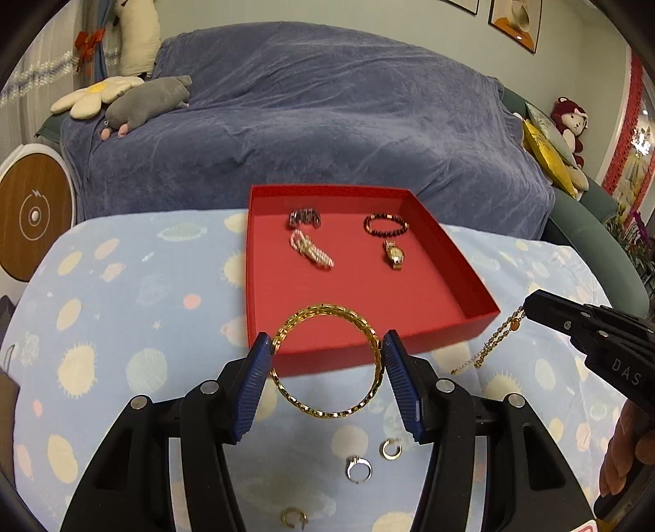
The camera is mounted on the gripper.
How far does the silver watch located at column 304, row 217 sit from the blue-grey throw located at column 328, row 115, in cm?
about 70.4 centimeters
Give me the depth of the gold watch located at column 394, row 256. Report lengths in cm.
about 30.6 centimeters
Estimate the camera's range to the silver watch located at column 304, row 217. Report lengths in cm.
about 34.6 centimeters
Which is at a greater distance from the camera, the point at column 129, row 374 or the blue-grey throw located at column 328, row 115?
the blue-grey throw located at column 328, row 115
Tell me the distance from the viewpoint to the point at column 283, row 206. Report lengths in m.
about 0.346 meters
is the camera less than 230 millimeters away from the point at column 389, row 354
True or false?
true
